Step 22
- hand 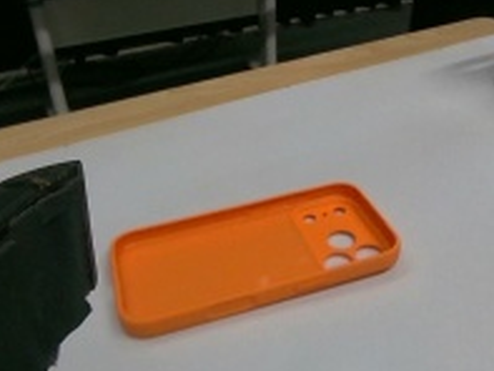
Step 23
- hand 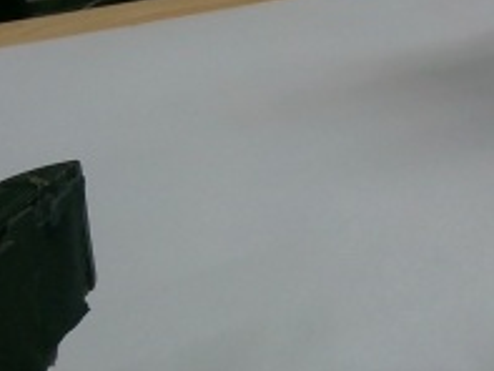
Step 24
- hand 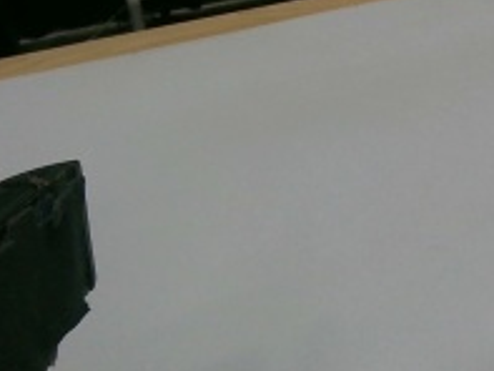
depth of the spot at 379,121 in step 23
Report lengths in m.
about 0.296 m

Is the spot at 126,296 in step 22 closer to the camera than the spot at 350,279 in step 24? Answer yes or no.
no

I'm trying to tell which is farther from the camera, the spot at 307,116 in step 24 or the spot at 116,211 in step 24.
the spot at 307,116 in step 24

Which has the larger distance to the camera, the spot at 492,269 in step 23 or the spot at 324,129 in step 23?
the spot at 324,129 in step 23

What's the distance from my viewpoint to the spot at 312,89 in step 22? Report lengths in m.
about 0.502 m

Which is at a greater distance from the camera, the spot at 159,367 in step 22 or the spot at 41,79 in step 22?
the spot at 41,79 in step 22

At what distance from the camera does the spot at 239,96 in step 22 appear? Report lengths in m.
about 0.535 m

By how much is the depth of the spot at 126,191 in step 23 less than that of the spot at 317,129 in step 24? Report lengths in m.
0.052 m

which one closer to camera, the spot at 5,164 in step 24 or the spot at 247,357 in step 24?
the spot at 247,357 in step 24

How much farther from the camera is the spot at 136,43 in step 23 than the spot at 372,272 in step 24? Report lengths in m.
0.163 m

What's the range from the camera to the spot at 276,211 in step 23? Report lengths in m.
about 0.248 m

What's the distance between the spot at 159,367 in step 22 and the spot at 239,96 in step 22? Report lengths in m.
about 0.328 m

